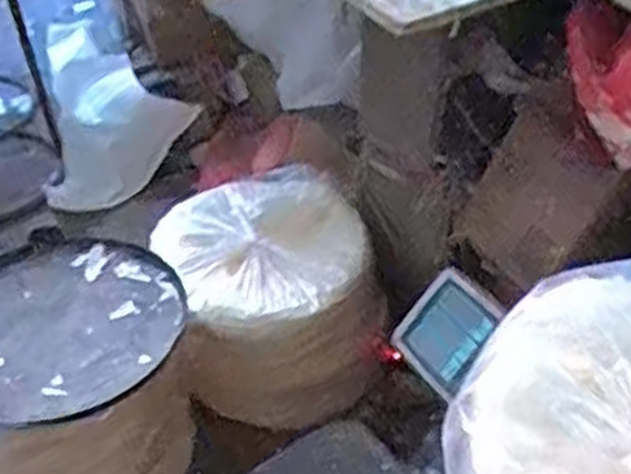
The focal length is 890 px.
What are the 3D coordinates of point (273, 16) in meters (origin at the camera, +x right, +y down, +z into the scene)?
(-0.082, -0.430, 1.723)

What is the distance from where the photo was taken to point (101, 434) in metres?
1.319

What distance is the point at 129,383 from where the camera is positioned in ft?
4.280

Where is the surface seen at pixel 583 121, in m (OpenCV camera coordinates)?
(0.359, -0.155, 1.181)

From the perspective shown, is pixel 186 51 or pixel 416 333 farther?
pixel 186 51

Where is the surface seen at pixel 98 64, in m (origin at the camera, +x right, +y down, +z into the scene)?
(-0.529, -0.420, 2.160)

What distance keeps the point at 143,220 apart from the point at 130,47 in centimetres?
44.2

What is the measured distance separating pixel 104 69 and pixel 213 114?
29.7cm

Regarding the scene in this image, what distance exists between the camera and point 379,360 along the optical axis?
5.150 feet

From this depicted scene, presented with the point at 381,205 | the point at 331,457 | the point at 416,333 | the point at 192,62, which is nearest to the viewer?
the point at 416,333

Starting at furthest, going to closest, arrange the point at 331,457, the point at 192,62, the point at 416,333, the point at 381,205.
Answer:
the point at 192,62, the point at 381,205, the point at 331,457, the point at 416,333

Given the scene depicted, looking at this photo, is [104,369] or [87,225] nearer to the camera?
[104,369]

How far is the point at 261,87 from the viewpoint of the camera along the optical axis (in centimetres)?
204.3

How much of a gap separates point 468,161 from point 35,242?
2.506 feet

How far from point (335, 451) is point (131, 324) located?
384 mm

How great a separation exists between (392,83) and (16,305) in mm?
706

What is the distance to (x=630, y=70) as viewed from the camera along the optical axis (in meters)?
1.103

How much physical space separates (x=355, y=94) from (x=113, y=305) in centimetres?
54.7

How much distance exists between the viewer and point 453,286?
1291 millimetres

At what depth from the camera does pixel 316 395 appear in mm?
1534

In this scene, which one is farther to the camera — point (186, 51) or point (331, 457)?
point (186, 51)

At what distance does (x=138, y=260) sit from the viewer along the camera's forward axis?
1.490 meters

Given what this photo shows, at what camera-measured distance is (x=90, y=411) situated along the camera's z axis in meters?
1.244
